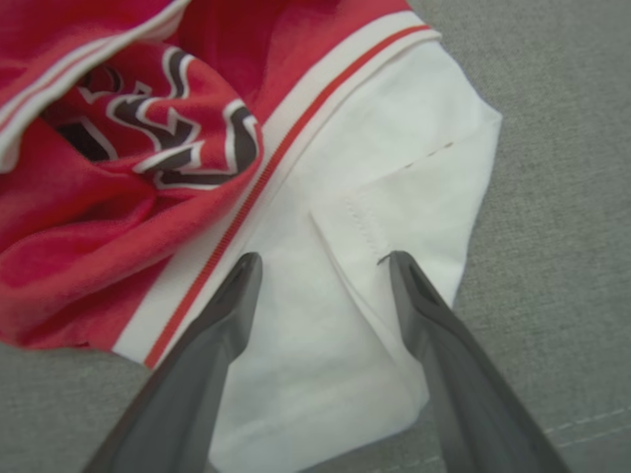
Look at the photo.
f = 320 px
- farther from camera: the spot at pixel x=615, y=399 than the spot at pixel x=265, y=24?
- no
- Can you tell if the spot at pixel x=386, y=356 is more than 6 centimetres away from the camera?
- yes
- what is distance of the spot at pixel x=540, y=98 to the camera
Give it in cm.
- 11.7 centimetres
